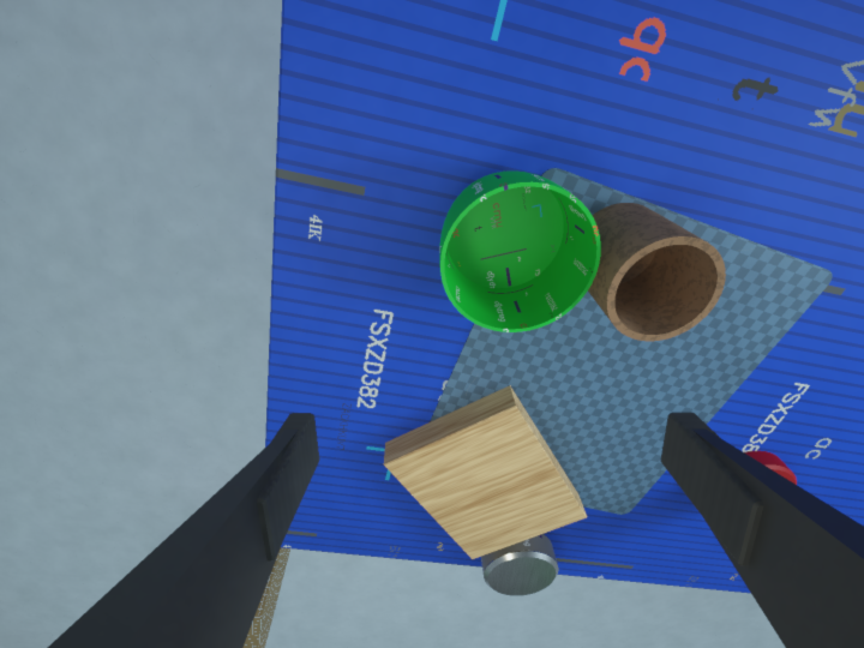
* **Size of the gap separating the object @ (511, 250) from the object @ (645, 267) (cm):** 0.4
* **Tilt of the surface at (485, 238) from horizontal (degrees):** 0
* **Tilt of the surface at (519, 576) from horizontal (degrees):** 0
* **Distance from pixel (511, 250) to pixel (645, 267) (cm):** 10.7
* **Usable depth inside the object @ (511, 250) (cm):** 5.4
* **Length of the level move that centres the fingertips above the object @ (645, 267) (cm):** 13.8
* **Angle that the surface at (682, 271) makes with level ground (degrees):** 90
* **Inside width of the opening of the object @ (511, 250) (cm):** 9.3
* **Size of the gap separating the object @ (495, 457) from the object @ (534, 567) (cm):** 1.1
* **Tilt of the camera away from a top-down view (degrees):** 30
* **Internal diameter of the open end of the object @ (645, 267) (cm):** 6.1
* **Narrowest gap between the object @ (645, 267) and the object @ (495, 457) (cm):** 11.1
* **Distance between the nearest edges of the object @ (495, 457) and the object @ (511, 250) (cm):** 9.6
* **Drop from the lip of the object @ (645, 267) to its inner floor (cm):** 7.3
